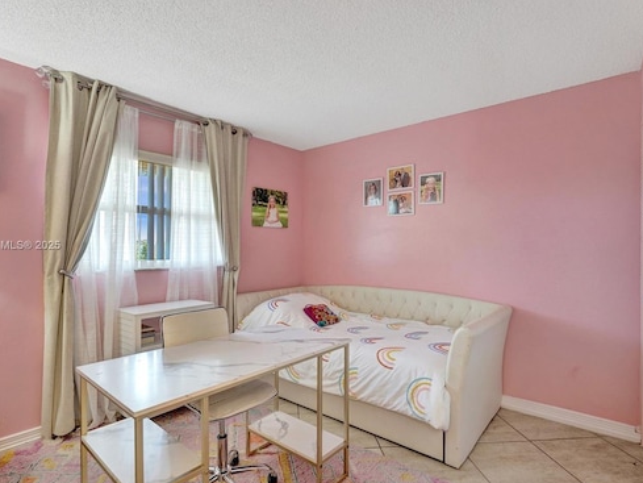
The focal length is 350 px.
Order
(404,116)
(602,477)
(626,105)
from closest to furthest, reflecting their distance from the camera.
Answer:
1. (602,477)
2. (626,105)
3. (404,116)

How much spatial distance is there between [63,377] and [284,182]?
9.22 feet

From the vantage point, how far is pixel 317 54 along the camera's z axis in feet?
7.24

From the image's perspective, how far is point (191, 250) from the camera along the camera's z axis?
10.4 ft

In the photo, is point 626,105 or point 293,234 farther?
point 293,234

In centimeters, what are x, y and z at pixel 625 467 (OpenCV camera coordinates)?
(180, 135, 210)

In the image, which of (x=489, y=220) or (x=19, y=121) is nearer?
(x=19, y=121)

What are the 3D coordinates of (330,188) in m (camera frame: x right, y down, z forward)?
(0.10, -0.62, 4.15)

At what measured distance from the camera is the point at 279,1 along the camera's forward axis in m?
1.74

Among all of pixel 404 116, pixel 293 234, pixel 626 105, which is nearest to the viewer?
pixel 626 105

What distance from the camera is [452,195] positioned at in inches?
128

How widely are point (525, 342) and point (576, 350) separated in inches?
13.1

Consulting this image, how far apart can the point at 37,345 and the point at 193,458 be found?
5.67 ft

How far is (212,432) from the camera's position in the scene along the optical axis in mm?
2471

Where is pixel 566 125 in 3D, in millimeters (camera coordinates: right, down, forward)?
(1862, -882, 2717)

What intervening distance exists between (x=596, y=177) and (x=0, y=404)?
4.37 meters

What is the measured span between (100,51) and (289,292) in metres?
2.77

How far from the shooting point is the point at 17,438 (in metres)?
2.22

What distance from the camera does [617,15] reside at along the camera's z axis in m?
1.89

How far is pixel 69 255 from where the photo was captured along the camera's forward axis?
2.39m

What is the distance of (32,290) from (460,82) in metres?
3.37

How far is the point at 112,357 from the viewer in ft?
8.51

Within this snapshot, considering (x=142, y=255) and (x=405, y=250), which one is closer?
(x=142, y=255)
